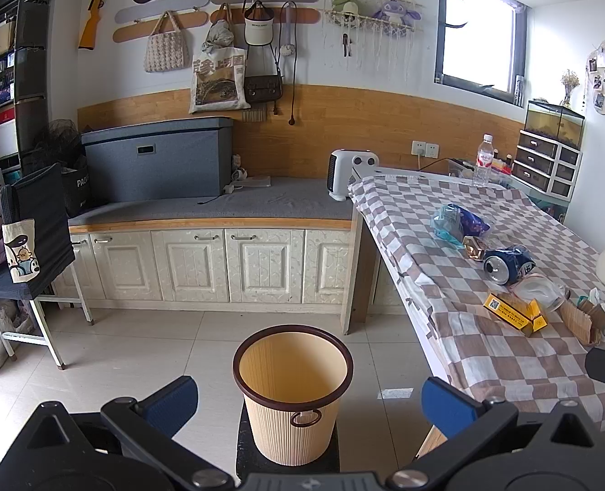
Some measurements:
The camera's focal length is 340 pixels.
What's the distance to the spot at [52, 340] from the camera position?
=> The depth is 44.1 inches.
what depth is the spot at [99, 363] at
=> The spot at [99, 363] sits about 48.4 inches away.
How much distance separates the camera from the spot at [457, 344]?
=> Its depth is about 14.5 inches.
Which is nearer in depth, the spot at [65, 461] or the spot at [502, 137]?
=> The closer one is the spot at [65, 461].
